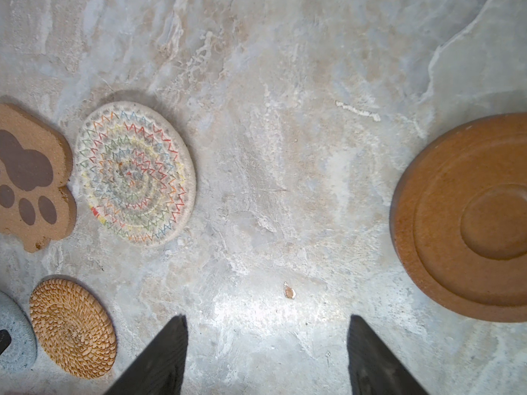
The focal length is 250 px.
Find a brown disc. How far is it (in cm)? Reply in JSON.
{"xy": [514, 210], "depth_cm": 13.9}
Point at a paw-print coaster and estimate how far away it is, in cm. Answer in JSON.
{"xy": [22, 163], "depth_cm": 22.4}
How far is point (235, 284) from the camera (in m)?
0.20
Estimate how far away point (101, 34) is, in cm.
18.5
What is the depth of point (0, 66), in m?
0.21
